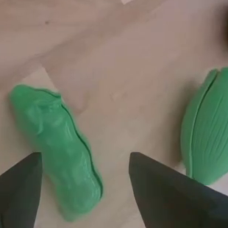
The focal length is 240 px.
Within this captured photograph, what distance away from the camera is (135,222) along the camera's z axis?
193 millimetres

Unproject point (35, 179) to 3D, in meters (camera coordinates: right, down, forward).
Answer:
(-0.029, 0.024, 0.084)

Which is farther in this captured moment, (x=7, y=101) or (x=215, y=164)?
(x=215, y=164)

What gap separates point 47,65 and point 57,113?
0.04 metres

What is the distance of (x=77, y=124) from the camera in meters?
0.16

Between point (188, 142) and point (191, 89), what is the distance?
0.05 meters

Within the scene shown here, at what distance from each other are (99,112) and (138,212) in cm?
8.8

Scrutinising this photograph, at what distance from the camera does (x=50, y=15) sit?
0.15 metres

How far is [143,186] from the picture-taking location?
94 mm

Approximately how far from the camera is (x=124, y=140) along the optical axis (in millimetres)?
185

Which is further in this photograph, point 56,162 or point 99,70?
point 99,70

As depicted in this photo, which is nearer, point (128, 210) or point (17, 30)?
point (17, 30)

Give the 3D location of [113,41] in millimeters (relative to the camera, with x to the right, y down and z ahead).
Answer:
(-1, -52, 176)

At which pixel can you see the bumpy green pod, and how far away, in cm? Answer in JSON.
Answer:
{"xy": [57, 156], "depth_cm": 13.1}

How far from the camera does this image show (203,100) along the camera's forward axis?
0.637 ft

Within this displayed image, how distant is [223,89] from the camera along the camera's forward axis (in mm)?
191

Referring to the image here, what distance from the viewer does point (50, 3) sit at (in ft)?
0.49

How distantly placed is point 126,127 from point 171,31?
88mm
